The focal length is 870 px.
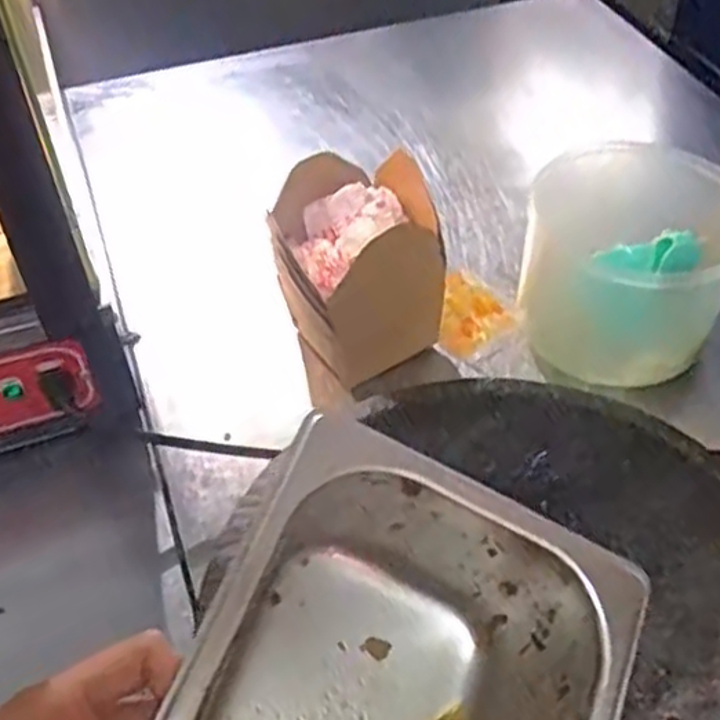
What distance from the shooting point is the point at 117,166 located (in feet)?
3.353

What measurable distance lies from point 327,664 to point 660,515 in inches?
9.63

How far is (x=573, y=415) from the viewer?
0.572 m

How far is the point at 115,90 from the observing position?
3.337ft

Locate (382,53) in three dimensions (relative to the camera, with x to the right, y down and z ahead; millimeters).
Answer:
(28, -379, 1086)

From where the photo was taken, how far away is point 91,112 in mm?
981

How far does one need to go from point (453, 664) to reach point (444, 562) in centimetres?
5.5

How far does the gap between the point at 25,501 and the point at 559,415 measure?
419 millimetres

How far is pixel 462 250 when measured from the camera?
32.47 inches

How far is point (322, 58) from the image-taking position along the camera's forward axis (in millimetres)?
1045

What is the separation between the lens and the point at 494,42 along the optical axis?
3.781 feet

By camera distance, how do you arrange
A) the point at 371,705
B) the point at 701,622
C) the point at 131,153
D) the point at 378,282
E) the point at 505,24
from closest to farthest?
the point at 371,705 < the point at 701,622 < the point at 378,282 < the point at 131,153 < the point at 505,24

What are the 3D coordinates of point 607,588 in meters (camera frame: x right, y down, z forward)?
(0.102, 0.094, 0.357)

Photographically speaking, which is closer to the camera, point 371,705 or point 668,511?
point 371,705

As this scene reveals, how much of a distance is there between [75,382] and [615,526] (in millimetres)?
381

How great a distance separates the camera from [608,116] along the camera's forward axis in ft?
4.146

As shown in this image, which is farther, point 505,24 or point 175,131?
point 505,24

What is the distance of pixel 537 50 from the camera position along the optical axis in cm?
118.3

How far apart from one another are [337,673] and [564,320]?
0.364m

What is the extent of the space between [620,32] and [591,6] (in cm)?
5.9

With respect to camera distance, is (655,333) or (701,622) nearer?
(701,622)

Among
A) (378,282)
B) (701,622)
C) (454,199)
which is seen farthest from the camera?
(454,199)

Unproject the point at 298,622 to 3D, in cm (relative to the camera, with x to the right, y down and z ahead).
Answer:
(-2.9, 12.5, 41.4)
